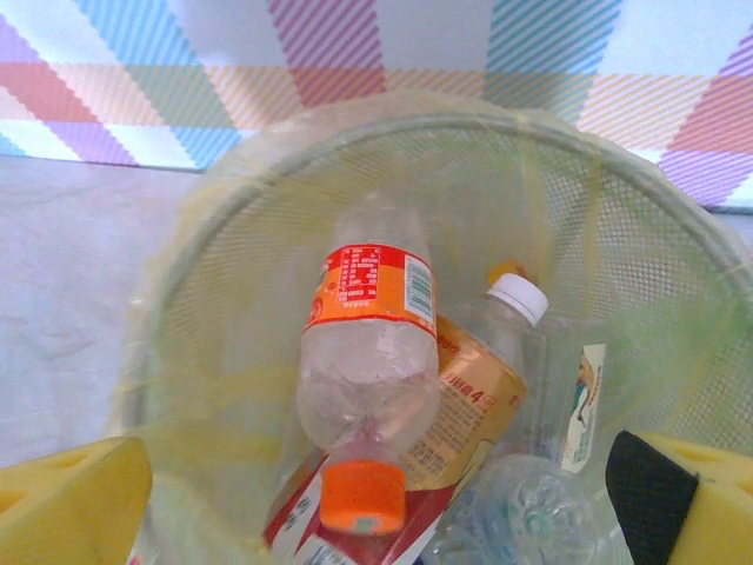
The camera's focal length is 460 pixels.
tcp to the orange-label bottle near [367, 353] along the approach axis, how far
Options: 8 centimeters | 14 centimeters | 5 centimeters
8 centimeters

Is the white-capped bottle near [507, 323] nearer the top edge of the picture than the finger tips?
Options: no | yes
yes

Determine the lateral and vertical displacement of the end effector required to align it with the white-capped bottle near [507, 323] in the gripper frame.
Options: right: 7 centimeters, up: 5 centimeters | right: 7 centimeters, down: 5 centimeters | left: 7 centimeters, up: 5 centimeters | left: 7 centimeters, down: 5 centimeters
right: 7 centimeters, down: 5 centimeters

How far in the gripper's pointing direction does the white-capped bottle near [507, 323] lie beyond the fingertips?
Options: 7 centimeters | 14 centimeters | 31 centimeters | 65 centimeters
14 centimeters

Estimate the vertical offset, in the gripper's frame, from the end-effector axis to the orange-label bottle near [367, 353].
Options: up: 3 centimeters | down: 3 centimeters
down: 3 centimeters

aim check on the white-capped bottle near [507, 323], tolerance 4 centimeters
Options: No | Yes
No

